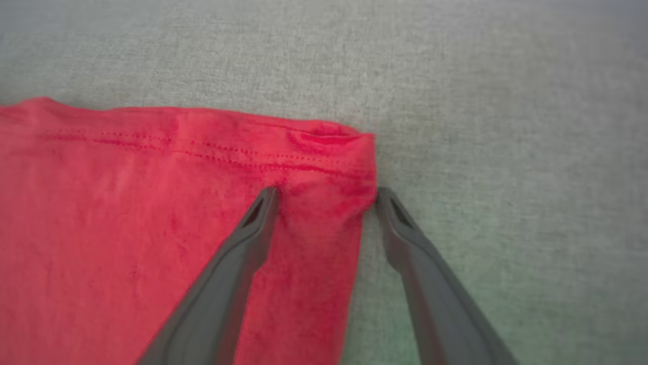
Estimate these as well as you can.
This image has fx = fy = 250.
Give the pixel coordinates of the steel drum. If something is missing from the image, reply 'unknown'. unknown
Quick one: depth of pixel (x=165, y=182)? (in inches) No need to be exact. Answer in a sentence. Pixel (x=165, y=182) appears at a camera distance of 4 inches.
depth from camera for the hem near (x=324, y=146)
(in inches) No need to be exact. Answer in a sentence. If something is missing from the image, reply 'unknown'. The estimated depth of the hem near (x=324, y=146) from the camera is 4 inches.
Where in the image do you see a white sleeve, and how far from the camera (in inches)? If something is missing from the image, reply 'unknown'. unknown
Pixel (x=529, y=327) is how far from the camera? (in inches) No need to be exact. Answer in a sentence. Relative to the camera, pixel (x=529, y=327) sits at a depth of 3 inches.
